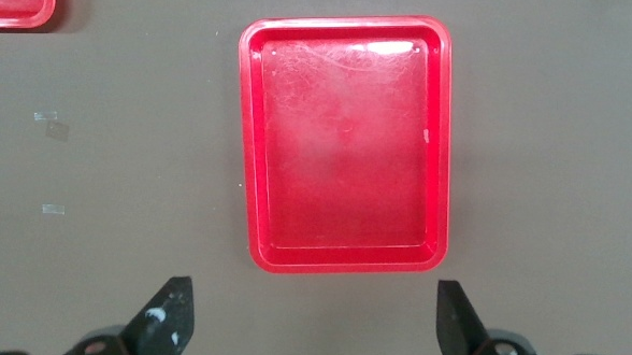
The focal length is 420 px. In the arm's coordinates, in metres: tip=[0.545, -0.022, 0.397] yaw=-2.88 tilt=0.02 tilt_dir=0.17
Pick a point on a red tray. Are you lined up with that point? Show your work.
Red tray: at (344, 147)
Where the gripper would land: (341, 147)
Offset right in the picture ≈ 0.005 m
Offset up in the picture ≈ 0.000 m
Picture right, in the arm's axes = (cos(yaw), sin(yaw)) = (cos(-2.88), sin(-2.88)) = (-0.966, -0.259)
Picture up, in the arm's axes = (-sin(yaw), cos(yaw)) = (0.259, -0.966)
Move = offset right · picture right + offset up · picture up = 0.005 · (-0.966, -0.259) + 0.000 · (0.259, -0.966) = (-0.005, -0.001) m
New position = tip + move = (0.545, -0.022) + (-0.005, -0.001) = (0.540, -0.023) m
Length of the move = √((-0.005)² + (-0.001)²) = 0.005 m
Lined up (within 0.02 m)? 0.005 < 0.02, so yes
